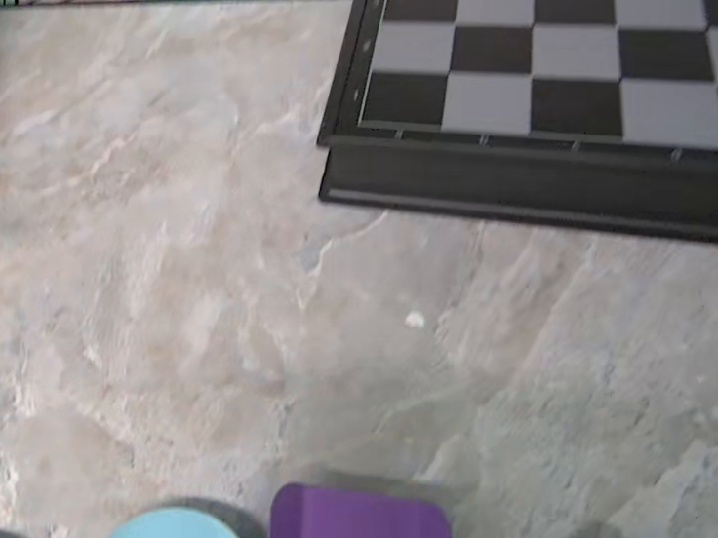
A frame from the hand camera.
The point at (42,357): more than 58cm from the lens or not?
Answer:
No
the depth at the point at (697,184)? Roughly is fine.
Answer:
36cm
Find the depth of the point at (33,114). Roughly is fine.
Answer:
41cm
